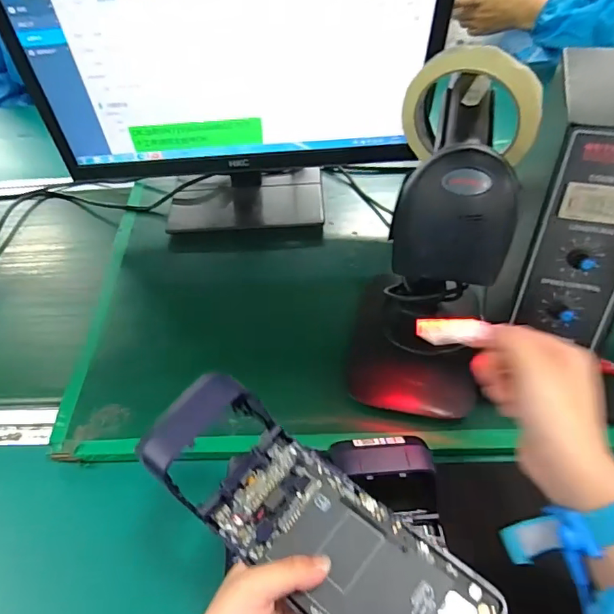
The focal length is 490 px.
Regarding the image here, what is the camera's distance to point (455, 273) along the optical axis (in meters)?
0.326

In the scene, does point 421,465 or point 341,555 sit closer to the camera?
point 341,555

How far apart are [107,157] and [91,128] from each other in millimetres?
39

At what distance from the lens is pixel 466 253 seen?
31.7 centimetres

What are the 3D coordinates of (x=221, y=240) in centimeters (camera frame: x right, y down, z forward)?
(-12.2, -8.6, 66.7)

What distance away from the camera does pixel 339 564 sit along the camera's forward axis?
278 mm

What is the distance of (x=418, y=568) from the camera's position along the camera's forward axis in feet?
0.895

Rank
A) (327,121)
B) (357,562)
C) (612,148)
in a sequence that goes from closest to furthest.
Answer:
(357,562), (612,148), (327,121)

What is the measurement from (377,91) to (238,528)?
0.477 metres

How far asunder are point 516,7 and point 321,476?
3.193ft

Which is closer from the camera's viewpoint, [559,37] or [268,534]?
[268,534]

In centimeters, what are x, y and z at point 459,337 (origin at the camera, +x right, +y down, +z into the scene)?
(10.3, 2.4, 35.5)

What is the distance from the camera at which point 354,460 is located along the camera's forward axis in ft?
1.245

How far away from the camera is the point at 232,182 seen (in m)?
0.691

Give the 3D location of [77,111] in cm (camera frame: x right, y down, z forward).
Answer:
(-26.8, -22.2, 55.8)

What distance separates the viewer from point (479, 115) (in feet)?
1.153

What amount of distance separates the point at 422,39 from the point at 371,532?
46.7 centimetres

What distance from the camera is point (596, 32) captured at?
2.937 ft

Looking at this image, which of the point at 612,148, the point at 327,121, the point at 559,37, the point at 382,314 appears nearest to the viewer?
the point at 612,148

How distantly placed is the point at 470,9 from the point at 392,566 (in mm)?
1055

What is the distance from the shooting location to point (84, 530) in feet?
4.201

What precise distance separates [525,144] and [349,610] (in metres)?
0.341

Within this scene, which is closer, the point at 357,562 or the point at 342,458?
the point at 357,562
